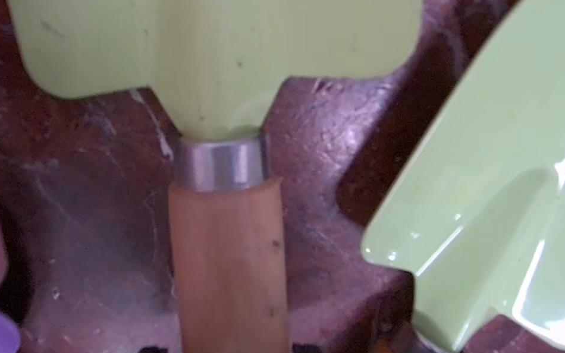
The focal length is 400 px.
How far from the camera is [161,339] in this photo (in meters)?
0.11

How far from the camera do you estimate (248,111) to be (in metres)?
0.08

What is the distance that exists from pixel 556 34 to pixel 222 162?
67 millimetres

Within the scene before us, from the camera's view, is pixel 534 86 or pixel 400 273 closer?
pixel 534 86

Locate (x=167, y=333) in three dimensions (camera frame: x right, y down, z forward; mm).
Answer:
(-33, 41, 112)

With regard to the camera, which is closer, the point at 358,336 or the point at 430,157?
the point at 430,157

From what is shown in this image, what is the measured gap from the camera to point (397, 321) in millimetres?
120

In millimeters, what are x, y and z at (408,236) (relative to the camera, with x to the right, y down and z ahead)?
(27, 12, 96)

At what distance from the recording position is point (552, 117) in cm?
9.2

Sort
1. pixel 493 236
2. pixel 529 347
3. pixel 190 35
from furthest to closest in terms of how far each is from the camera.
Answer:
pixel 529 347 → pixel 493 236 → pixel 190 35

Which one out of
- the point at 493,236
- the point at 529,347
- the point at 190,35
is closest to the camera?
the point at 190,35

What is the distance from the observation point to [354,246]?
0.11 metres

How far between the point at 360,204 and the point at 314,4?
0.154 feet

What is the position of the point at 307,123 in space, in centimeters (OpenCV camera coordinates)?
(0.5, -1.1, 9.0)

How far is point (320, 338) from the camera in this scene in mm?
120

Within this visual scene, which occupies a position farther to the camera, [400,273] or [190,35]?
[400,273]

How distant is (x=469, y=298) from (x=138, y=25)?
0.10 meters

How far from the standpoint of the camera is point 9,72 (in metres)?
0.07

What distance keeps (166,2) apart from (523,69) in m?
0.07

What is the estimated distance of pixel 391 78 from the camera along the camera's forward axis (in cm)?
8.8

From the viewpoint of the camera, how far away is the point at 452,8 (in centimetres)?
8.3

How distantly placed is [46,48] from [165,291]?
2.53 inches

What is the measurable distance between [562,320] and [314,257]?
6.6cm
